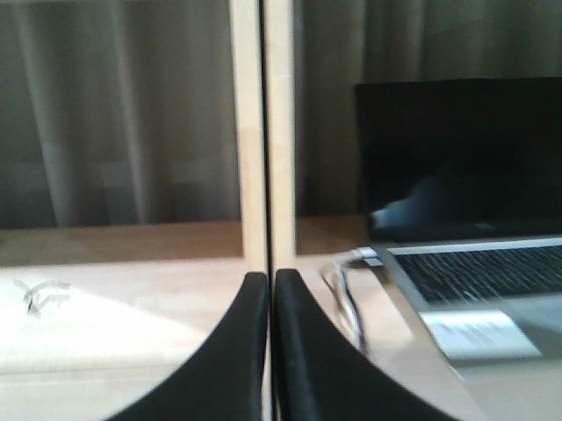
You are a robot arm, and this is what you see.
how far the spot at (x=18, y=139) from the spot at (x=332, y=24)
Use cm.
51.1 centimetres.
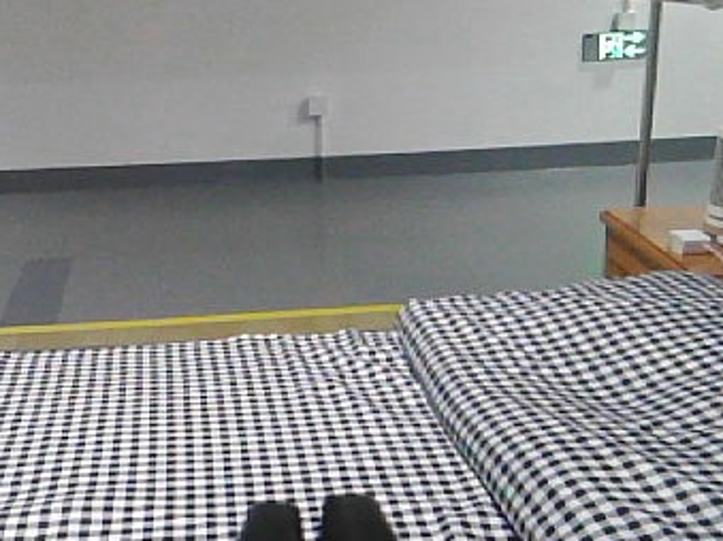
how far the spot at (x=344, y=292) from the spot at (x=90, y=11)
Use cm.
194.1 centimetres.
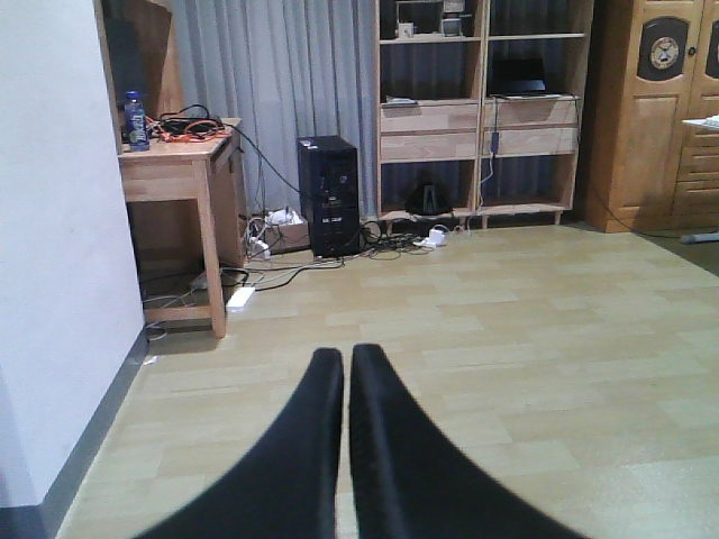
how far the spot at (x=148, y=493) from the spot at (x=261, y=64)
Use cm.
265.0 centimetres.
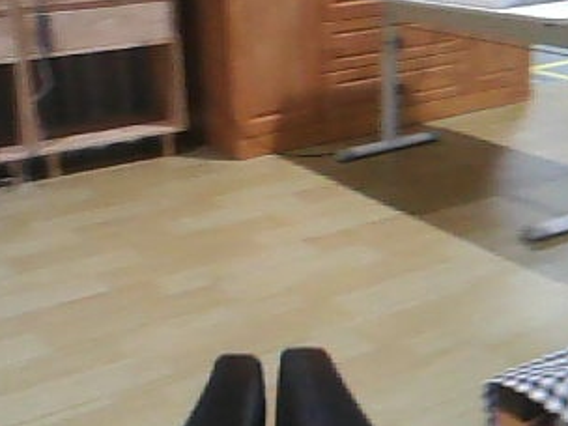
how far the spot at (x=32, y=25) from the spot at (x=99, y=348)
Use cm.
141.1 centimetres.
